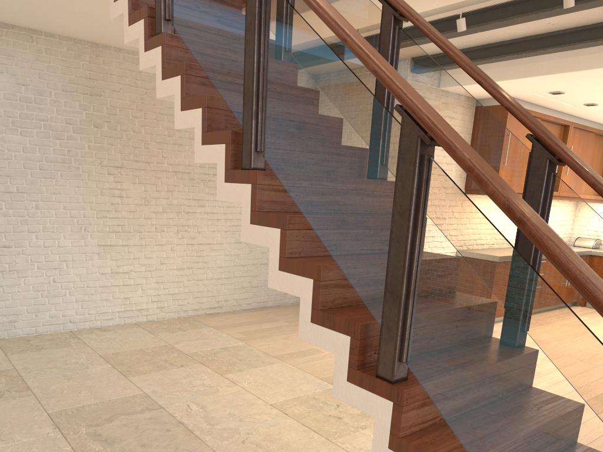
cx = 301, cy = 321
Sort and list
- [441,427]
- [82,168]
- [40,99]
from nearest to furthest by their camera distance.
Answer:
1. [441,427]
2. [40,99]
3. [82,168]

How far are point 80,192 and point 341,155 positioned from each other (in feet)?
13.2

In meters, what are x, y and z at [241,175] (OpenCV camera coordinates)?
(-0.30, -0.72, 2.53)

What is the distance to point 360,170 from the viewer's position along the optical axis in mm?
1973

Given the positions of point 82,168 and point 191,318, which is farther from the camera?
point 191,318

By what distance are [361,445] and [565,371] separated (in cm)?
206

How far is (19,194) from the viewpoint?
4882 mm

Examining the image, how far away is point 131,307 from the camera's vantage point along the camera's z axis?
19.1 ft

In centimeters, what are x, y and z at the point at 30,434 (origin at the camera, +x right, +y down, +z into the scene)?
(-172, 71, 326)

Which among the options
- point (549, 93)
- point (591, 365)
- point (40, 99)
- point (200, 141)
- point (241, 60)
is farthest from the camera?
point (549, 93)

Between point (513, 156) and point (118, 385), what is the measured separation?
3258mm

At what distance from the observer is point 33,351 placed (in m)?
4.77

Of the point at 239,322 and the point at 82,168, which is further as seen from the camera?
the point at 239,322

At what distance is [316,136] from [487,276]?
0.98 meters

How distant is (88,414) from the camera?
141 inches

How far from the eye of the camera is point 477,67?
2520mm

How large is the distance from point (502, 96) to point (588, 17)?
8.26 ft

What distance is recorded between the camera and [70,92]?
16.3 feet

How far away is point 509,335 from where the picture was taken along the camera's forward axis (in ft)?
5.17

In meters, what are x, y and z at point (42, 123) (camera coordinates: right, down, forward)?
(-2.46, -1.87, 4.86)

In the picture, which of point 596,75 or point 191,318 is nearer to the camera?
point 596,75

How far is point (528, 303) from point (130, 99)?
5043mm

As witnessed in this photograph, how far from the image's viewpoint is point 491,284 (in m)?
1.60
